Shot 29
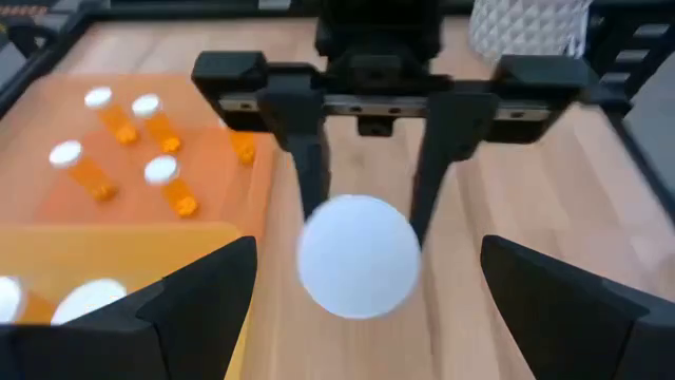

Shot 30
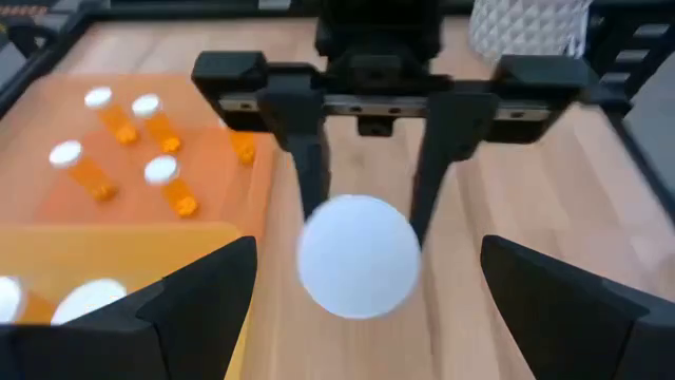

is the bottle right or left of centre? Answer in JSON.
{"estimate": "left"}

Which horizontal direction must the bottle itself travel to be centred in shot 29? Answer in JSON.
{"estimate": "right"}

